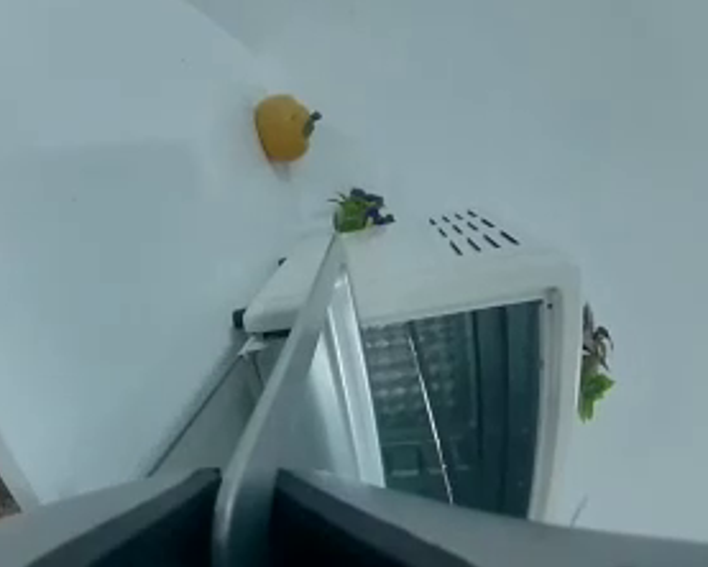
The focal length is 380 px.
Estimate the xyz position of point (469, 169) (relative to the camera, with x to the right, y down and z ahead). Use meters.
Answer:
(0.190, -0.181, 0.631)

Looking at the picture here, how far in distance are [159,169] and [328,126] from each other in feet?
1.379

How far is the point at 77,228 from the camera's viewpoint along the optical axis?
16.0 centimetres

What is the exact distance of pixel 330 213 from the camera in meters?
0.622

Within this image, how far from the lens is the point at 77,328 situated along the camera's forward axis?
0.150 m

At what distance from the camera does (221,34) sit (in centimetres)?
44.3

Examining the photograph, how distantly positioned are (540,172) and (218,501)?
0.682 meters

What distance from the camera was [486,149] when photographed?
2.037 ft

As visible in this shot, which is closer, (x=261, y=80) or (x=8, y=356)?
(x=8, y=356)

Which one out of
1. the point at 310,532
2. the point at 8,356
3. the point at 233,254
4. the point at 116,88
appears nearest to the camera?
the point at 310,532

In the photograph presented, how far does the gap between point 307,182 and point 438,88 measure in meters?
0.260

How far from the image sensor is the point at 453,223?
0.426 meters

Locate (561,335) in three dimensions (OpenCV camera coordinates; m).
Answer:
(0.152, 0.037, 0.283)

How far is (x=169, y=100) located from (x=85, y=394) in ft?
0.821

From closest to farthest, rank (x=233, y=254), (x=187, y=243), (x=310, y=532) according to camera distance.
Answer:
(x=310, y=532) < (x=187, y=243) < (x=233, y=254)

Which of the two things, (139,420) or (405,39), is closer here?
(139,420)

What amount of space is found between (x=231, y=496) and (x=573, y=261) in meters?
0.265

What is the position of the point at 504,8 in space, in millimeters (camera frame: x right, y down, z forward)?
(260, -424, 551)

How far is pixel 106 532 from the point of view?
58 millimetres

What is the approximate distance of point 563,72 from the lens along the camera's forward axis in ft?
1.896

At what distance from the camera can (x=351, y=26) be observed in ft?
1.855

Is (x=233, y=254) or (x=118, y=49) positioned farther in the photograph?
(x=233, y=254)
